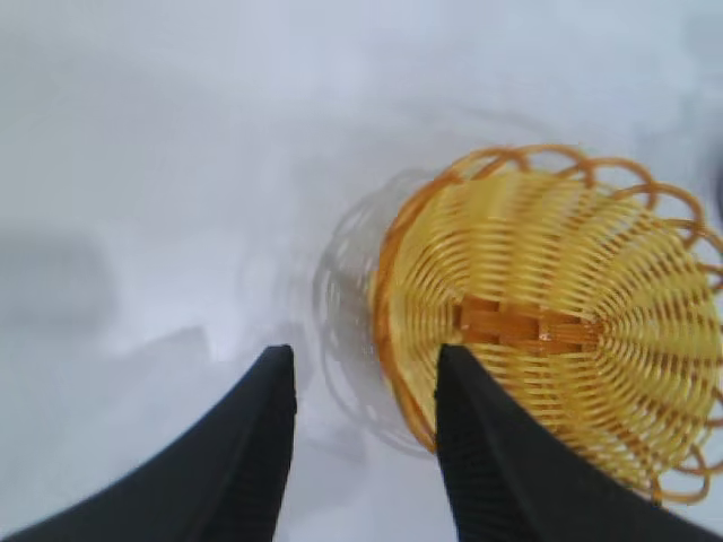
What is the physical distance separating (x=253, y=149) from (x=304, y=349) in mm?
79

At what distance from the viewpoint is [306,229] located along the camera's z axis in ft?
0.755

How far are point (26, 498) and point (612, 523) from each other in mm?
173

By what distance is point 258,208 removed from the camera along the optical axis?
8.76 inches

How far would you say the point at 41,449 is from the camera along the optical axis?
0.177 meters

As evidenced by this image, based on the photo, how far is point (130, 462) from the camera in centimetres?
18.7

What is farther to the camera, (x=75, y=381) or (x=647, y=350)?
(x=647, y=350)

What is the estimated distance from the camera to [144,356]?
0.639 feet

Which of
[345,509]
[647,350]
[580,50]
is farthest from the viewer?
[580,50]

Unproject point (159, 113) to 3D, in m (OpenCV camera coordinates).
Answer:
(-0.075, -0.051, 0.211)

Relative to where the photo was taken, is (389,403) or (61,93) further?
(389,403)

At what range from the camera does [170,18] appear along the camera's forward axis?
0.218m

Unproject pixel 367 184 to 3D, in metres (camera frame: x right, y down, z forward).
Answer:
(0.000, -0.030, 0.247)

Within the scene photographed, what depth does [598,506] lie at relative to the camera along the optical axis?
68 mm

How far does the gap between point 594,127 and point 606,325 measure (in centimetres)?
11.8

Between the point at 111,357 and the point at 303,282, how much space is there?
7.1cm

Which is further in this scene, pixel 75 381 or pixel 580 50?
pixel 580 50

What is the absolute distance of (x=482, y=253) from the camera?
9.61 inches

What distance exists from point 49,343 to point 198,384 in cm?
4.8

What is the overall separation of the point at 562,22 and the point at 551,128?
6.6 centimetres

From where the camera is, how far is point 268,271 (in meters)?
0.219

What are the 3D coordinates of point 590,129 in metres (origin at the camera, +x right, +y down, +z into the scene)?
(0.119, -0.068, 0.315)

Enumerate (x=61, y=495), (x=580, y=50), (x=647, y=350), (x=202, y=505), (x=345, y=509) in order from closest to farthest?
(x=202, y=505)
(x=61, y=495)
(x=345, y=509)
(x=647, y=350)
(x=580, y=50)
